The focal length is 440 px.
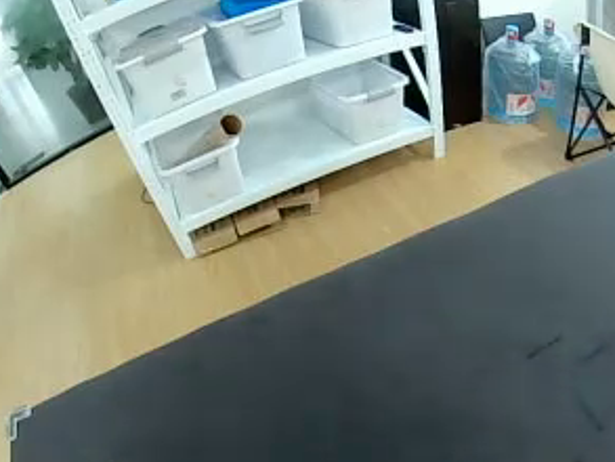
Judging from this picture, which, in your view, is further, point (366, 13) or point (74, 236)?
point (74, 236)

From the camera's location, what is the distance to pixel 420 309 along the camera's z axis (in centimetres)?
40.4

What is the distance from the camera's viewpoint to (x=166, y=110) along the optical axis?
131.7cm

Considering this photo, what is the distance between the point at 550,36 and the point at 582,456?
209.9 cm

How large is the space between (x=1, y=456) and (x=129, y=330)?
2.220ft

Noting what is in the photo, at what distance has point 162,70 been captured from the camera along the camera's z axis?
122.7 centimetres

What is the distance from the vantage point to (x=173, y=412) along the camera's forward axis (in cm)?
36.8

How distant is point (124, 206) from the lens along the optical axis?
2.031m

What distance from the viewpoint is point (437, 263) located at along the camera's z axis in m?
0.443

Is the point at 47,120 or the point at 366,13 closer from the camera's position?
the point at 366,13

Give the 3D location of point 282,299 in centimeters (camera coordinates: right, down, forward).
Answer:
(-2.6, 6.9, 44.5)

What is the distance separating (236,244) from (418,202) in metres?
0.698

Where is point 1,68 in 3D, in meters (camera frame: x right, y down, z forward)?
(-1.918, -1.166, 2.222)

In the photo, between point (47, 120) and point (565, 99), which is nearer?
point (565, 99)

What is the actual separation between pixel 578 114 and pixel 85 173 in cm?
262.7

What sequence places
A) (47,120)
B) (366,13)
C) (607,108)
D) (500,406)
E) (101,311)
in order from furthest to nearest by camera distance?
1. (47,120)
2. (607,108)
3. (101,311)
4. (366,13)
5. (500,406)

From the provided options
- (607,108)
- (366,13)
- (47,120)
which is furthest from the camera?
(47,120)

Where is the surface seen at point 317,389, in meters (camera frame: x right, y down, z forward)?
(0.010, 0.135, 0.361)

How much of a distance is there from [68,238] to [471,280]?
2.042m

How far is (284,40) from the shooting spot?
4.345ft

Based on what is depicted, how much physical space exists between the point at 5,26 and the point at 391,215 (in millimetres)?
2560

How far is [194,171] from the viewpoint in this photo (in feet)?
4.835

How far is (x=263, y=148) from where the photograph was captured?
177.8 cm
